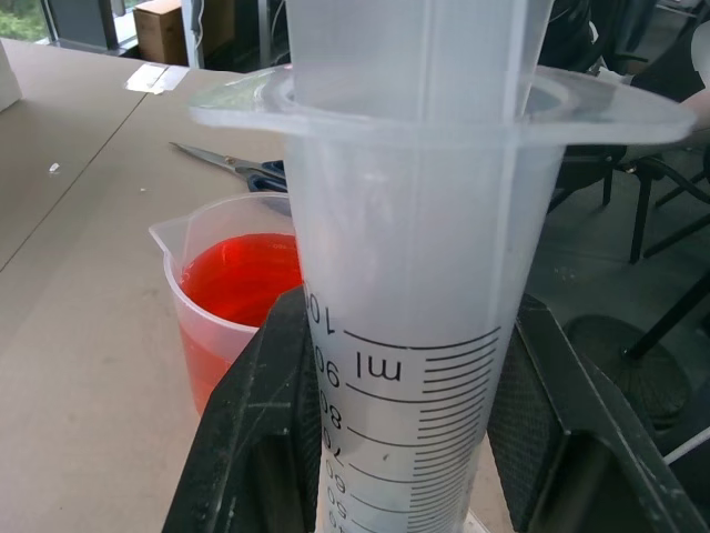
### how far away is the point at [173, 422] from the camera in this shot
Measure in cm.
21.9 cm

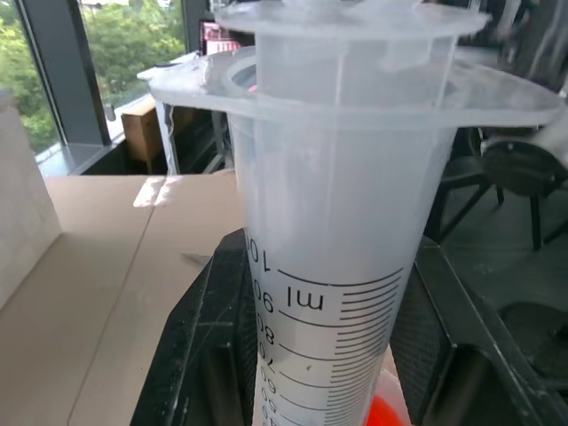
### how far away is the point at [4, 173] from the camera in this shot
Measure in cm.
32.3 cm

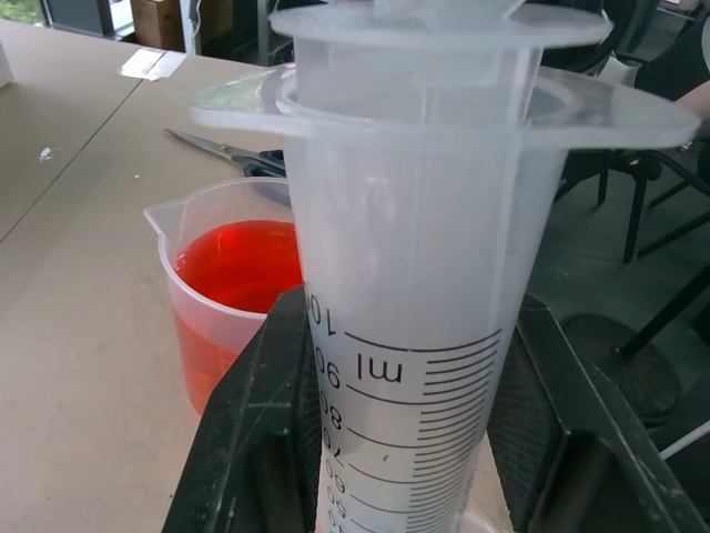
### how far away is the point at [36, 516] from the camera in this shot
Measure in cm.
17.2 cm

